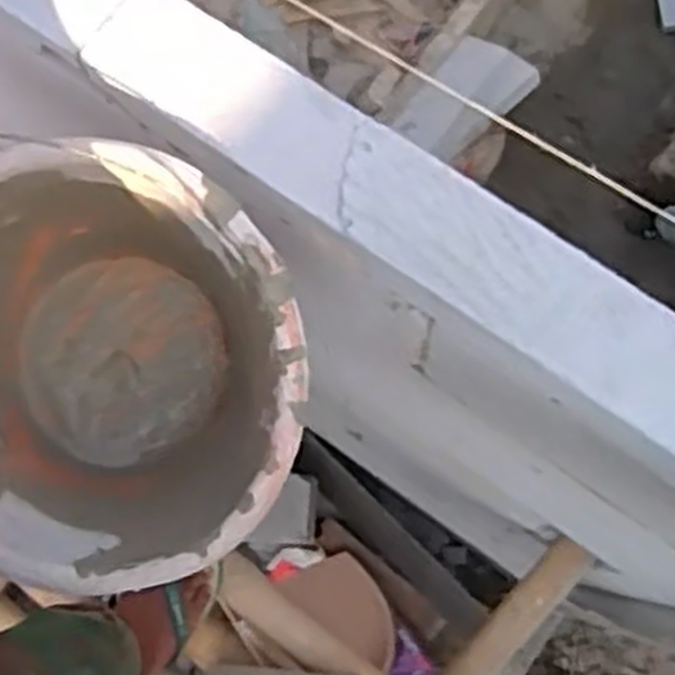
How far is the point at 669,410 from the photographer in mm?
593

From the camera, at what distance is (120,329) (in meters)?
0.75

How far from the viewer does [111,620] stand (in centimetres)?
85.7

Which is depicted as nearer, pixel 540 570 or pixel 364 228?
pixel 364 228

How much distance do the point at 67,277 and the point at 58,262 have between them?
0.041 ft

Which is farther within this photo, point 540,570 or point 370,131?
point 540,570

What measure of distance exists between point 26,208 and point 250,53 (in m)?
0.18

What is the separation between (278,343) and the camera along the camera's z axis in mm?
587

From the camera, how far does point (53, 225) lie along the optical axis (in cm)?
66.4

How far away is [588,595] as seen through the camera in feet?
5.32

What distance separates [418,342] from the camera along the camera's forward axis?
2.618 ft

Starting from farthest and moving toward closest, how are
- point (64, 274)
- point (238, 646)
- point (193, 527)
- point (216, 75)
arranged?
point (238, 646) → point (64, 274) → point (216, 75) → point (193, 527)

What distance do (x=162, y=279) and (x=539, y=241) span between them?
0.30 meters

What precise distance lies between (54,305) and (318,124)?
250 millimetres

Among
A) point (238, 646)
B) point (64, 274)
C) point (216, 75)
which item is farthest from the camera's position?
point (238, 646)

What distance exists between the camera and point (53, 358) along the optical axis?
2.421ft

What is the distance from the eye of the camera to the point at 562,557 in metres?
1.41

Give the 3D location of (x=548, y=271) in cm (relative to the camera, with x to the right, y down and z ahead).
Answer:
(13.3, -4.1, 61.3)

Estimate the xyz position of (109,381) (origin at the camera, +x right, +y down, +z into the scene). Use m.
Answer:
(-0.169, 0.032, 0.739)

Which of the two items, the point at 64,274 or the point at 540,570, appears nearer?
the point at 64,274

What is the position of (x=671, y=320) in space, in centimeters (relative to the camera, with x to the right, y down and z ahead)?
(20.7, -1.0, 60.1)

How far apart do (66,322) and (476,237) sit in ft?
1.05
